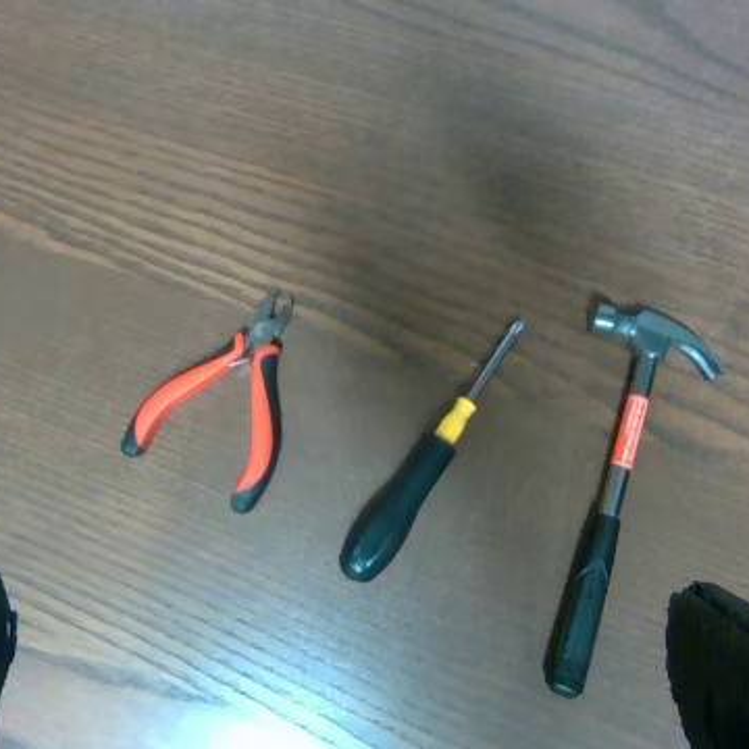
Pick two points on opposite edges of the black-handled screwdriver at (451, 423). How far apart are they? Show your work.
Real size ≈ 15.1 cm
Edge pixels: (349, 577), (520, 321)
Size in pixels = sqrt((520 - 349)^2 + (577 - 321)^2) = 308 px
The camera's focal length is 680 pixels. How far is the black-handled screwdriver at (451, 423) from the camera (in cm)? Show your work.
Distance from the camera = focal length * real size / size in pixels = 680 * 15.1 / 308 = 33.3 cm
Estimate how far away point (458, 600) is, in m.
0.316
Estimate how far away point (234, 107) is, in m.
0.383
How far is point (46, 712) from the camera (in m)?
0.311
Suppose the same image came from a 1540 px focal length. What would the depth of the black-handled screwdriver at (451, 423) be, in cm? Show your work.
Distance from the camera = focal length * real size / size in pixels = 1540 * 15.1 / 308 = 75.5 cm
